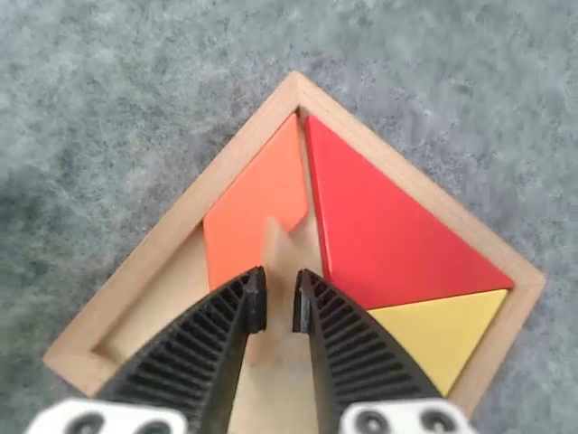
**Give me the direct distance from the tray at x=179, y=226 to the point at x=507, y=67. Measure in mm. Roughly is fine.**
150 mm

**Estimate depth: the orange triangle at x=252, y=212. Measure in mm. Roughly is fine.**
138 mm

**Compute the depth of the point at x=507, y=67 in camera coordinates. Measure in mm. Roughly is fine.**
175 mm

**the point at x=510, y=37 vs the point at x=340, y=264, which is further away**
the point at x=510, y=37

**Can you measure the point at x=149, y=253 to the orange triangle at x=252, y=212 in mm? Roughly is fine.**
36 mm

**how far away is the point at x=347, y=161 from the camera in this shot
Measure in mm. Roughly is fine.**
146 mm

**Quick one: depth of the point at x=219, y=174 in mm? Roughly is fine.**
140 mm

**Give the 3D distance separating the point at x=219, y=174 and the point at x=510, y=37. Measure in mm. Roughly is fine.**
140 mm

